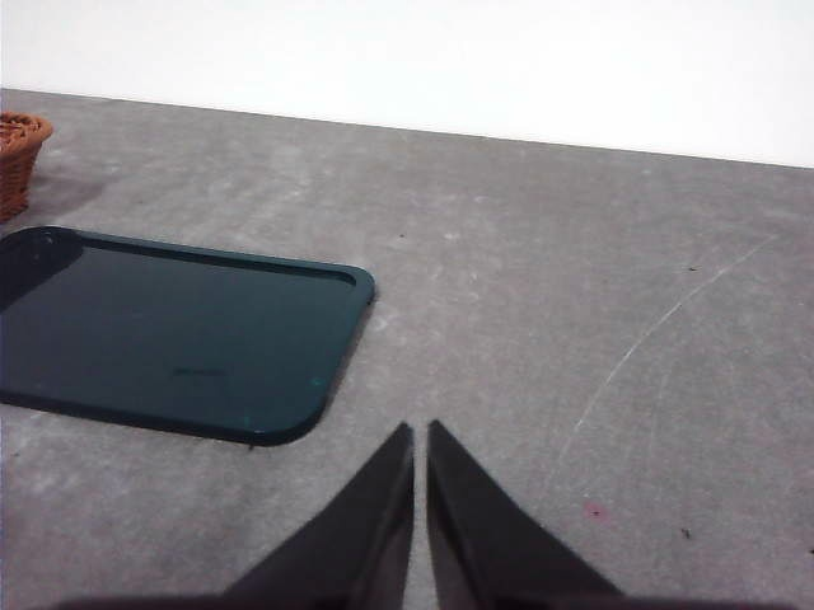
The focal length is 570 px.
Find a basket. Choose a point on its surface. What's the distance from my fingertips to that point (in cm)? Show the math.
Where the fingertips would meet: at (421, 440), depth ≈ 12.3 cm
Basket: at (23, 132), depth ≈ 44.0 cm
Ahead = object depth - fingertip depth = 44.0 - 12.3 = 31.7 cm
Right of the fingertips ≈ -30.3 cm
Down from the fingertips ≈ -16.1 cm
Straight-line distance = sqrt(ahead^2 + right^2 + down^2) = sqrt(31.7^2 + (-30.3)^2 + (-16.1)^2) = 46.7 cm
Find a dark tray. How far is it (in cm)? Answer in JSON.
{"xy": [199, 342], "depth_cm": 32.9}
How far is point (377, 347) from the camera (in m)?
0.340
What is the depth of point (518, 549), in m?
0.075
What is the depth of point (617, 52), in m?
0.630
